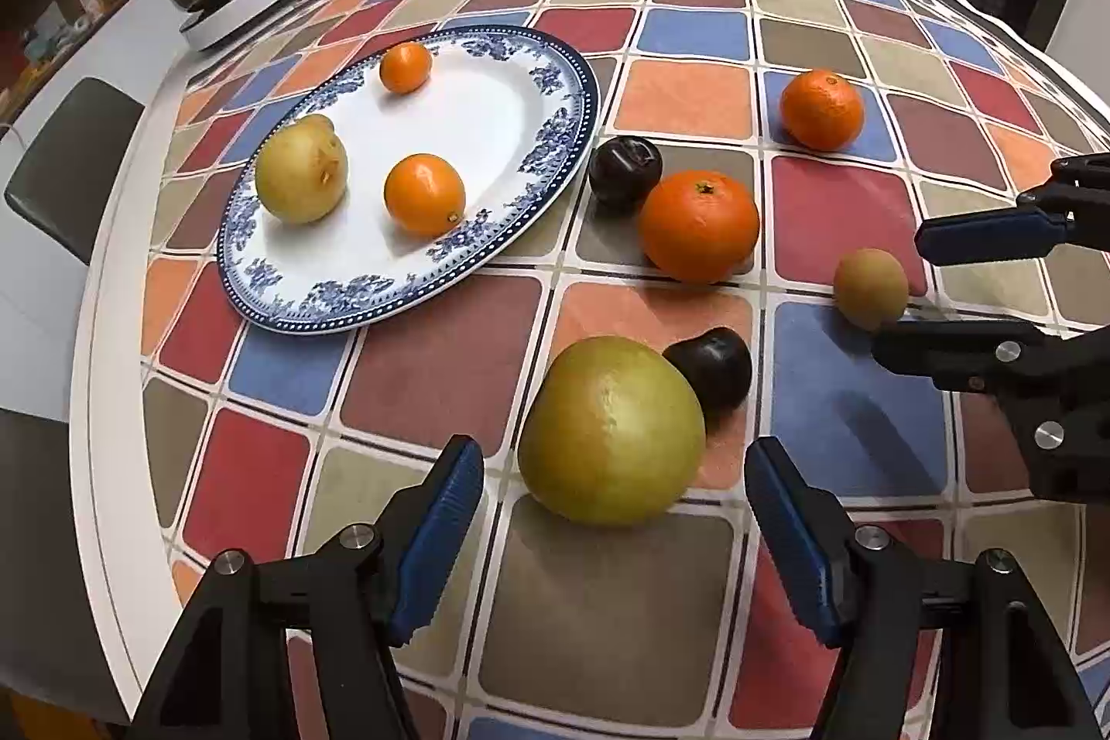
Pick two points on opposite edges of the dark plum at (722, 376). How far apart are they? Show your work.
Physical span ≈ 2.4 cm
Opposite edges: (695, 336), (741, 404)
Span in the image = √((741 - 695)² + (404 - 336)²) = 82 px
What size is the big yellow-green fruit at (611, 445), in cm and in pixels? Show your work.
Physical span ≈ 4.5 cm
Opposite edges: (576, 522), (655, 352)
Span in the image = √((655 - 576)² + (522 - 352)²) = 187 px
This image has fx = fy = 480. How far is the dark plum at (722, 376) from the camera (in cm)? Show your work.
Distance = focal length × physical span / span in the image = 480 × 2.4 / 82 = 14.0 cm
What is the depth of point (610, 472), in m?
0.098
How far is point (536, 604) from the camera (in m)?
0.121
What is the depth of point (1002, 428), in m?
0.131
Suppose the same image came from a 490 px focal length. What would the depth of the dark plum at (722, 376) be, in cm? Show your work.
Distance = focal length × physical span / span in the image = 490 × 2.4 / 82 = 14.3 cm
